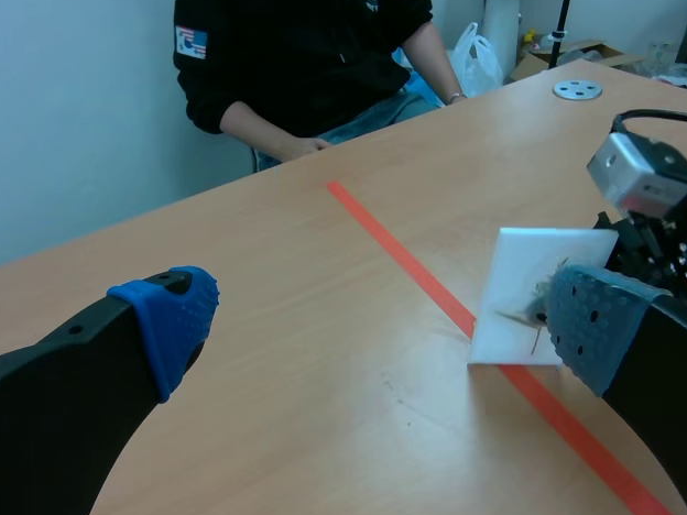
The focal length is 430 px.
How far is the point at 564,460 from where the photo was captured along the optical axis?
1.005 ft

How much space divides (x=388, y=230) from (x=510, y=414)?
253 mm

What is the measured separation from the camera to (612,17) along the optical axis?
227.3 centimetres

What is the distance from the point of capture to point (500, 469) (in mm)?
307

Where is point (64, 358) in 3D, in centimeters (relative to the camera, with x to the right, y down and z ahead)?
(-4.4, 1.6, 6.8)

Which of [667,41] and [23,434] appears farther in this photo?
[667,41]

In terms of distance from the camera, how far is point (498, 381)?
35.8 centimetres

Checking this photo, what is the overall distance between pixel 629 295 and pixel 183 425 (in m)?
0.363

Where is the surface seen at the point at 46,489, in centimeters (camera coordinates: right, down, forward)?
(-4.5, 3.5, 6.5)

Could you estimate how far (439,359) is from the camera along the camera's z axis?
38.2cm

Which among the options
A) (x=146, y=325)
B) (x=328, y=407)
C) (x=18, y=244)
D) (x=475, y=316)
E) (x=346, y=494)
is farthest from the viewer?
(x=18, y=244)

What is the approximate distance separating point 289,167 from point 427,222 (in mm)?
248

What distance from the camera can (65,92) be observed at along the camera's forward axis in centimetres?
82.3

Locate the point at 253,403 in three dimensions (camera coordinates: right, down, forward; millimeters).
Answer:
(-77, 126, 372)

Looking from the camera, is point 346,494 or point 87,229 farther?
point 87,229

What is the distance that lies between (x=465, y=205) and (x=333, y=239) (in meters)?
0.171

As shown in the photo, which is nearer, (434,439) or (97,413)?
(97,413)

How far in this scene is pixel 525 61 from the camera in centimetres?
223.1

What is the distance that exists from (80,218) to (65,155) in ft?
0.471

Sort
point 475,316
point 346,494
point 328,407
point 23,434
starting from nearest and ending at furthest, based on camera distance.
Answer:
1. point 23,434
2. point 346,494
3. point 328,407
4. point 475,316

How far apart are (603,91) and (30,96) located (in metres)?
1.013

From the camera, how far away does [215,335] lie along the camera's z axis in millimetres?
433

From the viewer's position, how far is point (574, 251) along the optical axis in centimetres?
29.6
